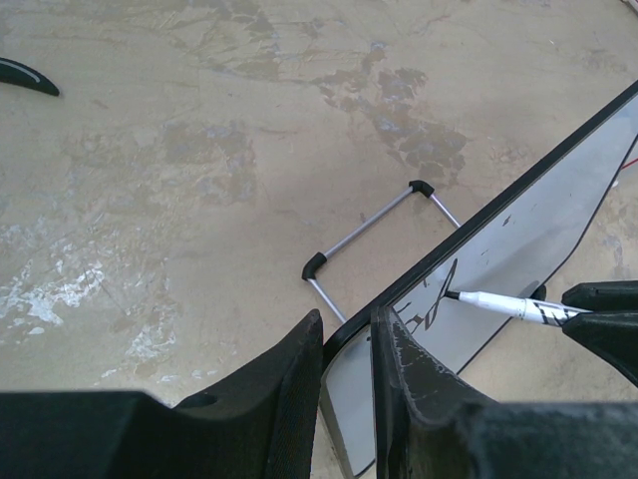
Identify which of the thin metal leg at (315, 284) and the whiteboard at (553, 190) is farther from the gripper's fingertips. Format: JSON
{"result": "thin metal leg"}
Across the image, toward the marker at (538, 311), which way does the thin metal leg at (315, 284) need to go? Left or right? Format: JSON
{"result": "right"}
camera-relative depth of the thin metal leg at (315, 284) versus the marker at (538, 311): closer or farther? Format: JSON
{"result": "farther"}
